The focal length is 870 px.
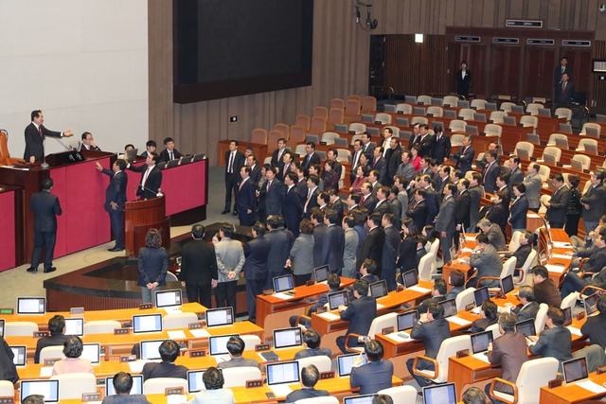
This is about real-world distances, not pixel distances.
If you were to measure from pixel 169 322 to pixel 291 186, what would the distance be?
5222mm

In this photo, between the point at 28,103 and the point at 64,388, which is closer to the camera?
the point at 64,388

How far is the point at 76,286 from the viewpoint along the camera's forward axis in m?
11.4

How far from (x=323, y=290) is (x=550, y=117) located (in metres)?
11.4

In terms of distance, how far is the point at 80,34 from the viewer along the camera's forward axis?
16.5 meters

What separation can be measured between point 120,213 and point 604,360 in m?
8.02

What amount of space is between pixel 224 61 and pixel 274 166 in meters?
5.38

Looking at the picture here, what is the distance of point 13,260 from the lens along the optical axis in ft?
42.5

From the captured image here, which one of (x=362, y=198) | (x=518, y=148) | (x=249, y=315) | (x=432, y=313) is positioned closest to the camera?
(x=432, y=313)

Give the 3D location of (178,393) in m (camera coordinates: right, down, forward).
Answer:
(-1.05, 1.61, 7.33)

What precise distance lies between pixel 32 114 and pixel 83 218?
1.82 m

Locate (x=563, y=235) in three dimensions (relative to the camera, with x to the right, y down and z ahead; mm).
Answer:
(3998, 508, 13352)

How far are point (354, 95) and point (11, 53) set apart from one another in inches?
464

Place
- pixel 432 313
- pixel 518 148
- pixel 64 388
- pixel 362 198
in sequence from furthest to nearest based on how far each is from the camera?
pixel 518 148 > pixel 362 198 > pixel 432 313 > pixel 64 388

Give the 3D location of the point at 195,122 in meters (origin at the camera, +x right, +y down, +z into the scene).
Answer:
(-2.53, -1.87, 20.52)

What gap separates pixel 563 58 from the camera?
73.3ft

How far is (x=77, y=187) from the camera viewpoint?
538 inches

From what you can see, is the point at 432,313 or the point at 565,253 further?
the point at 565,253

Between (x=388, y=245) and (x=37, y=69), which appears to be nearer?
(x=388, y=245)

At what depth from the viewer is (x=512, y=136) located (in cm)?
1962

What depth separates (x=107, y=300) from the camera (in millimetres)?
11344

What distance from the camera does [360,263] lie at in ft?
38.2

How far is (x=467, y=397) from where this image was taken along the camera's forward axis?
6719 millimetres
